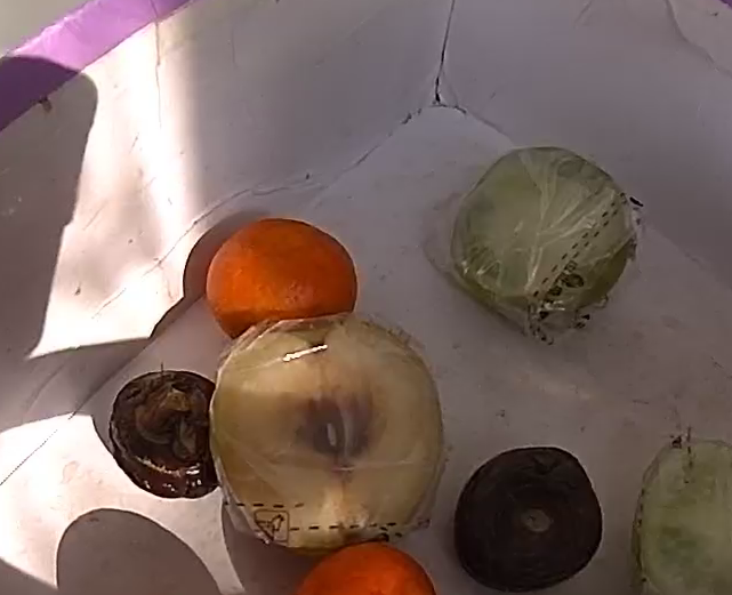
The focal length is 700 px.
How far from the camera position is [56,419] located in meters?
0.204

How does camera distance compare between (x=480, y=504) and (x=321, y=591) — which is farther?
(x=480, y=504)

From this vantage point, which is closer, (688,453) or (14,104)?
(14,104)

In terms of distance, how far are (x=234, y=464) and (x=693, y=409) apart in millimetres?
169

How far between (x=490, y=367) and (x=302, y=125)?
0.105 m

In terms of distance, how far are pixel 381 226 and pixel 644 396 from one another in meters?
0.116

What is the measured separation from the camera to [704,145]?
25.6cm

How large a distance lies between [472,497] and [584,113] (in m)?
0.174

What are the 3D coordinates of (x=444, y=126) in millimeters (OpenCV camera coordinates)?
(37, -77, 309)

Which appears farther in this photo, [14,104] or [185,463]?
[185,463]

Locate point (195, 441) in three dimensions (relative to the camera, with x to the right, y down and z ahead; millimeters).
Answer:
(-47, 39, 187)

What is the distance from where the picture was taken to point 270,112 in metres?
0.225

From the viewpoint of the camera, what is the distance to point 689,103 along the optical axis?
251 millimetres

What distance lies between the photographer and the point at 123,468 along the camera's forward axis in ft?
0.617

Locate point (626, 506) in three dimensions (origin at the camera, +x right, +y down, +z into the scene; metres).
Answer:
(0.087, 0.064, 0.213)

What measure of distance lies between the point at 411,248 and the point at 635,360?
93 mm

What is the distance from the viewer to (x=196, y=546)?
18.9 cm

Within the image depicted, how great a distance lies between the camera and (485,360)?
0.240 meters

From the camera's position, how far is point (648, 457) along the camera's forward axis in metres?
0.225

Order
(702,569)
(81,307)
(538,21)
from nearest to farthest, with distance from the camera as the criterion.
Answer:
(702,569) → (81,307) → (538,21)

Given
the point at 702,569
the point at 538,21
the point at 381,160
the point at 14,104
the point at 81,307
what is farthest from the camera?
the point at 381,160

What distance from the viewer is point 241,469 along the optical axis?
173 millimetres

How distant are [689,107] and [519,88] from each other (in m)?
0.074
